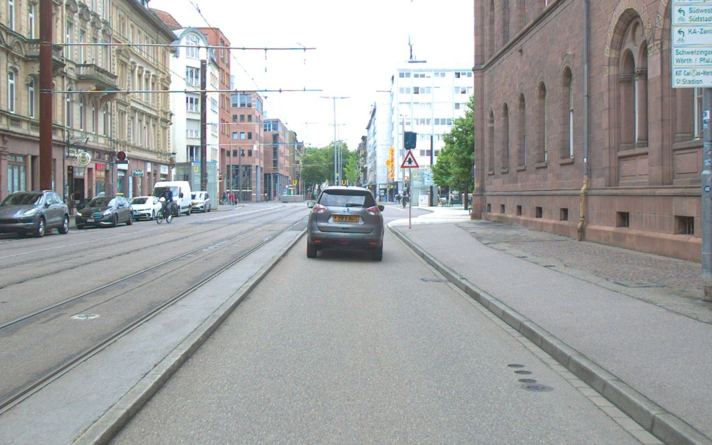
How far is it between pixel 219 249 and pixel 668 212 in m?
10.0

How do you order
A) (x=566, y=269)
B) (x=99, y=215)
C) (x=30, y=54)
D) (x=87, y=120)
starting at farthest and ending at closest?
(x=87, y=120) > (x=30, y=54) > (x=99, y=215) > (x=566, y=269)

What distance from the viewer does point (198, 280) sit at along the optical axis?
40.9ft

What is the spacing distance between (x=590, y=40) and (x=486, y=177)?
16.8m

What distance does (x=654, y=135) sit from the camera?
17.8 meters

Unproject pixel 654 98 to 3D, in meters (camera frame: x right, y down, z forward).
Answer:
(6.78, -2.67, 17.71)

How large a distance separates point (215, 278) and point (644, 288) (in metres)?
6.44

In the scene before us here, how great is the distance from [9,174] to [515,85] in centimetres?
2451

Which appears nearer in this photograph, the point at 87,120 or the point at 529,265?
the point at 529,265

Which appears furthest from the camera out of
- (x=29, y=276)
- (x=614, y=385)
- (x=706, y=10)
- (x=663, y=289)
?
(x=29, y=276)

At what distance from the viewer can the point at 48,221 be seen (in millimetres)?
30062

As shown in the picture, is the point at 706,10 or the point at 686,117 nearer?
the point at 706,10

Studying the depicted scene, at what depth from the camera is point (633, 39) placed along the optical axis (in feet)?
64.3

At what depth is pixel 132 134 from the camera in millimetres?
61939

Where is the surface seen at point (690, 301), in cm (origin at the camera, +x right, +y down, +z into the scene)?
(408, 92, 959)

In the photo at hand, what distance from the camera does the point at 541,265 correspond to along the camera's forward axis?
47.8ft

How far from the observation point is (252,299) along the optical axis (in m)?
10.5

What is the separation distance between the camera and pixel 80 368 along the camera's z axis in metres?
6.20

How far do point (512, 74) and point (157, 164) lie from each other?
4353cm

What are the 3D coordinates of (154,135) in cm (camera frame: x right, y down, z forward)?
(-1764, -728, 6867)

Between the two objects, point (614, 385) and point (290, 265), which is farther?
point (290, 265)

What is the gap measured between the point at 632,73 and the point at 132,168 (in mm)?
46857

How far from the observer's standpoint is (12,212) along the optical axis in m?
28.5
